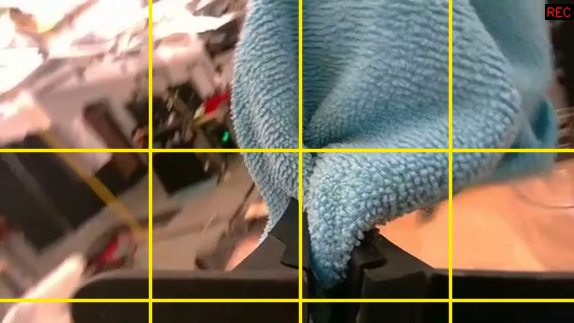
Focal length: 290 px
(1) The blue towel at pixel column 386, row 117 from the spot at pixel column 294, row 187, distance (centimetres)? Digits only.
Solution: 3.9
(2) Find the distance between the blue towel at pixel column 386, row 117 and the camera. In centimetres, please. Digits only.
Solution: 9.7
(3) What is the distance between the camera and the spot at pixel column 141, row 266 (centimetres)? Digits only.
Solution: 283.9
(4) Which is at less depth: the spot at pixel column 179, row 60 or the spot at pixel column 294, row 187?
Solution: spot at pixel column 294, row 187
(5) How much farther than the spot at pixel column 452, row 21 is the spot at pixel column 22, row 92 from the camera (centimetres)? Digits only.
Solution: 358.4
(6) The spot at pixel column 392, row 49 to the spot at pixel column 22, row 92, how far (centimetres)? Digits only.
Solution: 503.6
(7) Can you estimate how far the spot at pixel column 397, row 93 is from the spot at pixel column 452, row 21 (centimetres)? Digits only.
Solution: 2.5
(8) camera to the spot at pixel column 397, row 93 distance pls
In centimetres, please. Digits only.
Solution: 9.4
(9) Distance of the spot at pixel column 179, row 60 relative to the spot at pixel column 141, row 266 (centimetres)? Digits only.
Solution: 305.5
